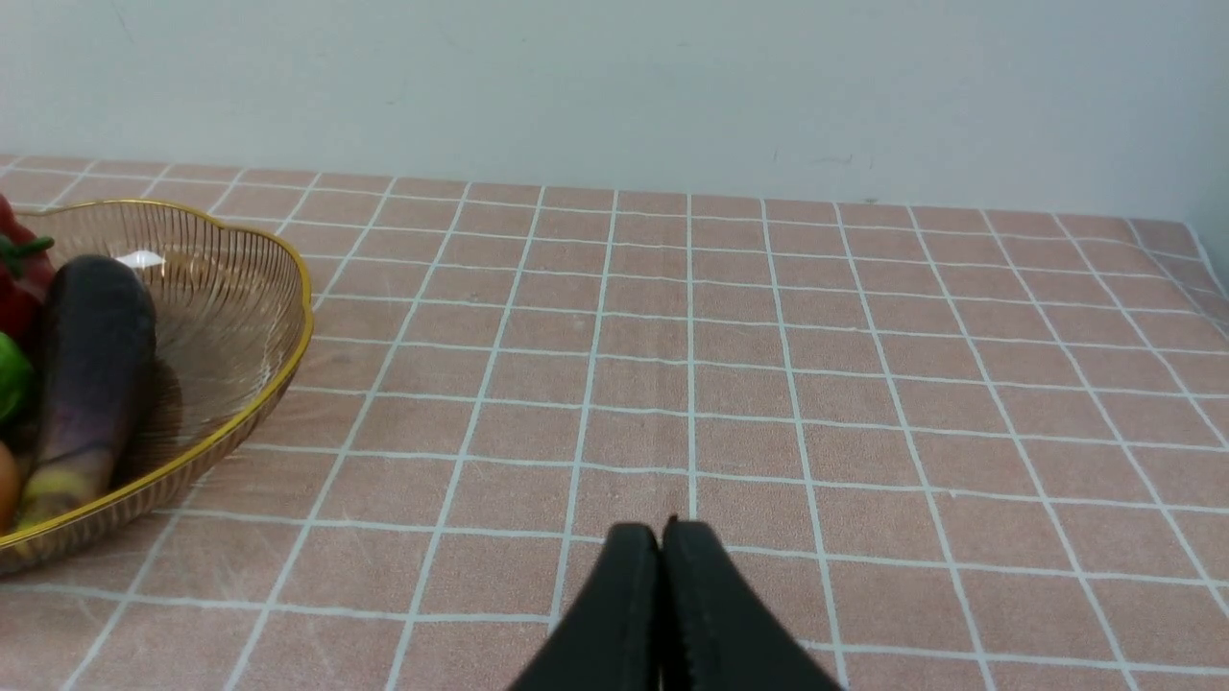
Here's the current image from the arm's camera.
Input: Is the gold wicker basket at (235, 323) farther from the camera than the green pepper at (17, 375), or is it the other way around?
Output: gold wicker basket
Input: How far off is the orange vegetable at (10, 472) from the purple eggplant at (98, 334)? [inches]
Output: 2.7
